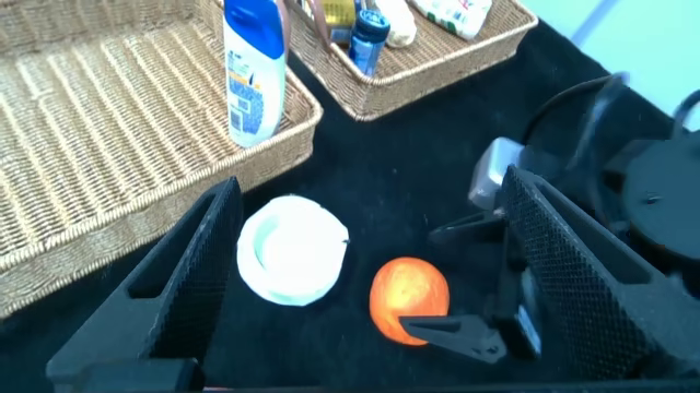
Q: I need to know: is the white round container at (291,248) nearer the camera than the spot at pixel (125,331) is? (yes/no)
A: no
Q: What is the distance between the camera and the spot at pixel (233,55)? In centimetres, please.
A: ~30.7 cm
Q: Give me the range from the camera to the spot at pixel (512,301). In centimetres, please.
A: ~21.6 cm
